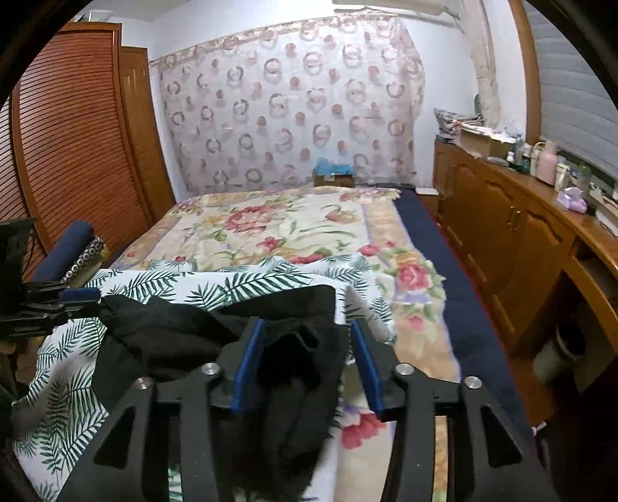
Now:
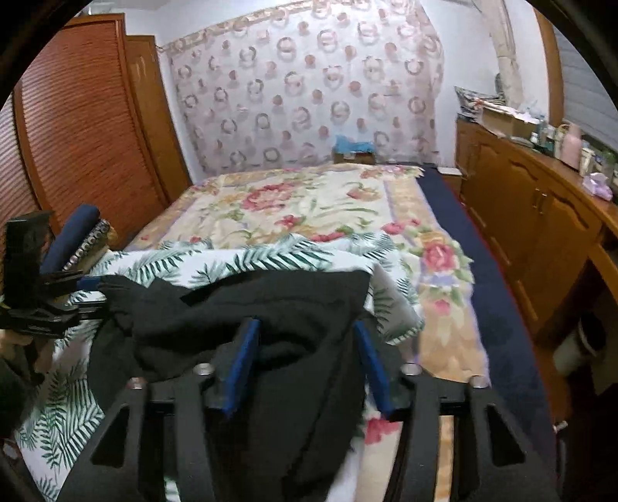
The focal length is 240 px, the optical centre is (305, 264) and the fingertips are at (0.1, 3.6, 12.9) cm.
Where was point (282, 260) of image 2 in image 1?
[266, 283]
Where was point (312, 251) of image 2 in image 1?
[292, 275]
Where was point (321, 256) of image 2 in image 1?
[301, 279]
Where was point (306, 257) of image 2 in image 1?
[288, 281]
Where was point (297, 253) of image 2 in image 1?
[279, 277]
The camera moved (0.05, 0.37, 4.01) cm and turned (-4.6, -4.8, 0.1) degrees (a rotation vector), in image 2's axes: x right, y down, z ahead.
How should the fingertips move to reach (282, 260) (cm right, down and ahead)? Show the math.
In image 1: (266, 283)
Lens distortion: small
Corrected for the turn = (266, 283) rotated by (4.6, 4.8, -0.1) degrees = (287, 264)
Shift in x = 287 - 282 = 5 px, too small to triangulate
Estimated depth: about 30.5 cm
Right of the camera = (x - centre x) * depth / focal length = (282 - 305) * 30.5 / 240 = -2.9 cm
Down from the camera = (y - centre y) * depth / focal length = (260 - 264) * 30.5 / 240 = -0.5 cm
From the fingertips = (right, down, depth) - fingertips = (-2.9, -0.5, 30.5) - (0.1, 3.6, 12.9) = (-3.0, -4.1, 17.6) cm
Is that point where the fingertips would close? no
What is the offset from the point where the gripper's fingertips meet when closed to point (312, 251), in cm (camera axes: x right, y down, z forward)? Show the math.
In image 1: (292, 275)
Lens distortion: small
Corrected for the turn = (292, 275) rotated by (4.6, 4.8, -0.1) degrees = (312, 256)
Shift in y = 256 - 251 = 5 px, too small to triangulate
Estimated depth: about 31.5 cm
Right of the camera = (x - centre x) * depth / focal length = (312 - 305) * 31.5 / 240 = 0.9 cm
Down from the camera = (y - centre y) * depth / focal length = (251 - 264) * 31.5 / 240 = -1.7 cm
From the fingertips = (right, down, depth) - fingertips = (0.9, -1.7, 31.5) - (0.1, 3.6, 12.9) = (0.8, -5.3, 18.6) cm
Is that point where the fingertips would close? no
